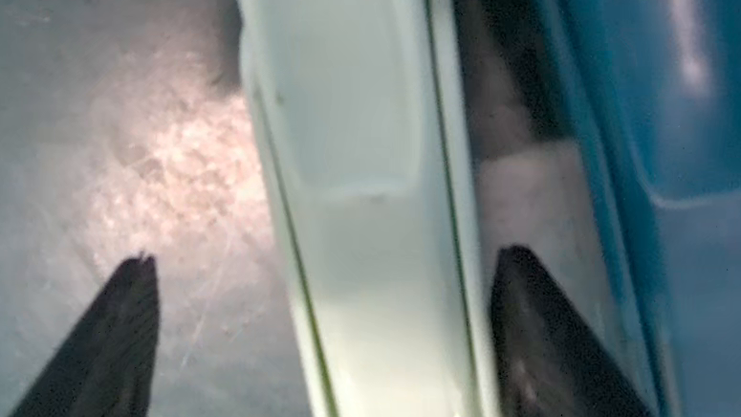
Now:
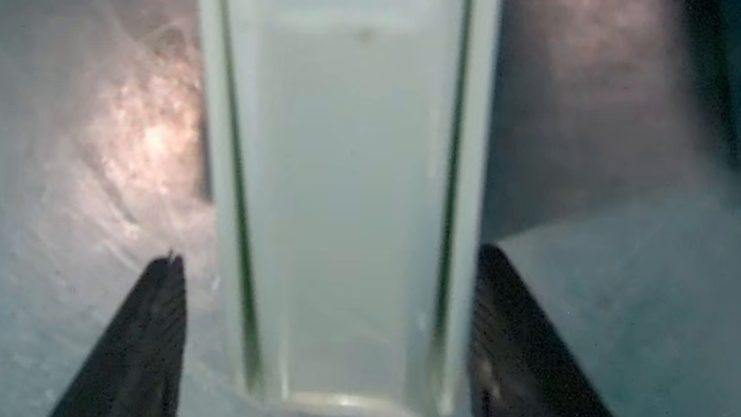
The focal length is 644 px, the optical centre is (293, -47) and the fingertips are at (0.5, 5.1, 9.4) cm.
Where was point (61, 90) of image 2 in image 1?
[63, 201]
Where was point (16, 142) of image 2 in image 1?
[25, 240]
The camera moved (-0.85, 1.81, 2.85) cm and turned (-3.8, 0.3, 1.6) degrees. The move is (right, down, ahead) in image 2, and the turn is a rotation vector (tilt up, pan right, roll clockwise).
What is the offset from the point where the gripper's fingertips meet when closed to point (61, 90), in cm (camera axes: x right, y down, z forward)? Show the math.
Match in image 1: (63, 201)
Lens distortion: small, but non-square pixels can throw off triangulation
Depth ≈ 9.8 cm
Right of the camera = (x − centre x) × depth ÷ focal length = (61 − 293) × 9.8 ÷ 644 = -3.5 cm
Down from the camera = (y − centre y) × depth ÷ focal length = (90 − (-47)) × 9.8 ÷ 644 = 2.1 cm
From the fingertips = (right, down, depth) − fingertips = (-3.5, 2.1, 9.8) − (0.5, 5.1, 9.4) = (-4.0, -3.0, 0.4) cm
Between the fingers? no
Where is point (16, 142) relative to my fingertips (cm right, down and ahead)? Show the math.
Match in image 1: (25, 240)
Lens distortion: small, but non-square pixels can throw off triangulation
Depth ≈ 10.3 cm
Right of the camera ≈ -4.4 cm
Down from the camera ≈ 2.8 cm
From the fingertips = (right, down, depth) − fingertips = (-4.4, 2.8, 10.3) − (0.5, 5.1, 9.4) = (-4.9, -2.3, 0.9) cm
Between the fingers? no
